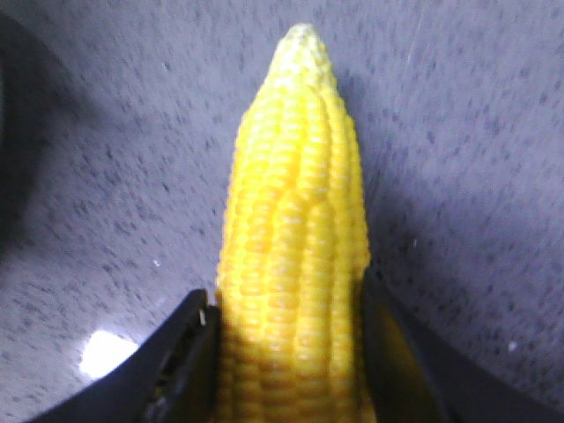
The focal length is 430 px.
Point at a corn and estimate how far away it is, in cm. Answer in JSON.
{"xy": [294, 260], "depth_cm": 10.2}
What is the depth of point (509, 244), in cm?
17.6
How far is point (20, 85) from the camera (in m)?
0.221
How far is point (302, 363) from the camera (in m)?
0.092
